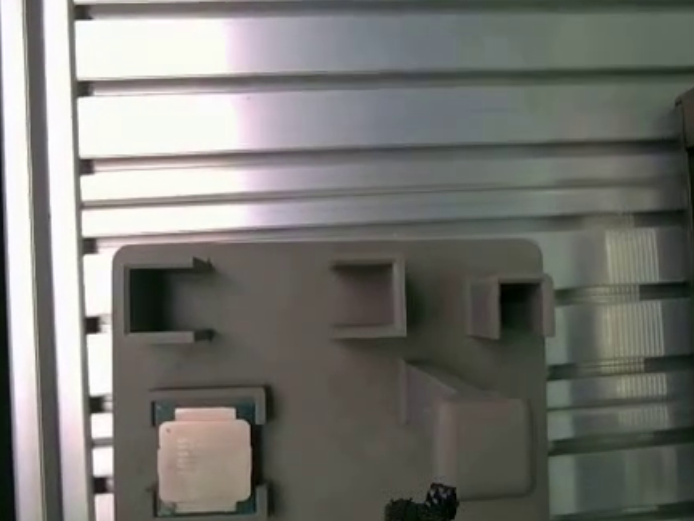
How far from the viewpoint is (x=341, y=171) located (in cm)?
33.4

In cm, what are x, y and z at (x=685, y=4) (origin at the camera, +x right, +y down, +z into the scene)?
(18.9, -14.3, 34.8)

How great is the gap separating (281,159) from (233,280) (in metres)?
0.07

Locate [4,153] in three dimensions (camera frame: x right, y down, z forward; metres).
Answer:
(-0.171, -0.053, 0.325)

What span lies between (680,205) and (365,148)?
17.5cm

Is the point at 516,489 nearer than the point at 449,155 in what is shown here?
Yes

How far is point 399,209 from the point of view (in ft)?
1.09

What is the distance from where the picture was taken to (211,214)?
0.33m

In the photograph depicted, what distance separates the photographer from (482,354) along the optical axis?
1.063 ft

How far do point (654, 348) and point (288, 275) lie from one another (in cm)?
20.0

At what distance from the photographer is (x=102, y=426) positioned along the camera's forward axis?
320 millimetres

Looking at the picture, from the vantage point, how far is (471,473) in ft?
0.59

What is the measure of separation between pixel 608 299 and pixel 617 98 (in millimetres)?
110

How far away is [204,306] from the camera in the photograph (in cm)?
32.0

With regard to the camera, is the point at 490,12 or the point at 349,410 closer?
the point at 349,410

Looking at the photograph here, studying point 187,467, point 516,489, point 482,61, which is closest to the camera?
point 516,489

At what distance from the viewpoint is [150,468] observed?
0.31 m

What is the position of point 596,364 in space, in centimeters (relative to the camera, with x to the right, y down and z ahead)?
(13.4, 5.6, 33.4)

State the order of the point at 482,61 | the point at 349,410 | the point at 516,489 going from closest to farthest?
the point at 516,489 → the point at 349,410 → the point at 482,61

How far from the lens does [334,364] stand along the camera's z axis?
12.59 inches

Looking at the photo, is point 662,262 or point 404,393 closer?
point 404,393

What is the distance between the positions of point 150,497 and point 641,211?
29.2cm

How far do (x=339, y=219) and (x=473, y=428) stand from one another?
0.17 meters
